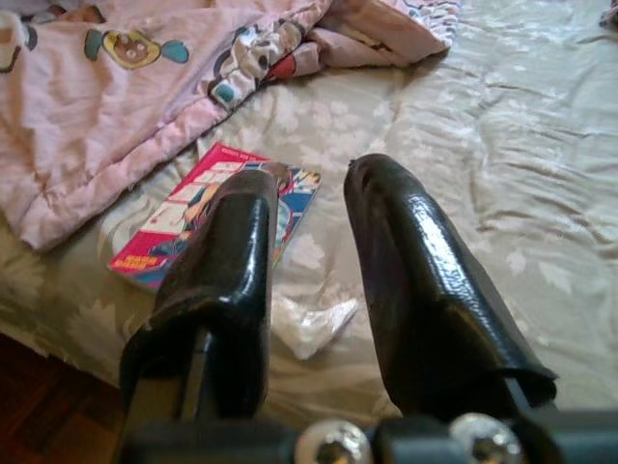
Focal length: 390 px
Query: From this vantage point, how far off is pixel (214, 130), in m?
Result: ~0.516 m
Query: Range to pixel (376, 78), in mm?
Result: ~636 mm
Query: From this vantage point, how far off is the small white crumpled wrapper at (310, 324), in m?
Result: ~0.355 m
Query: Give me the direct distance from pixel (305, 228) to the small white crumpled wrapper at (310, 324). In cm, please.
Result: ~11.5 cm
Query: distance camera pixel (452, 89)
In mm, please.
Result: ~639 mm
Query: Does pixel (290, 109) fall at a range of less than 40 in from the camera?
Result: yes
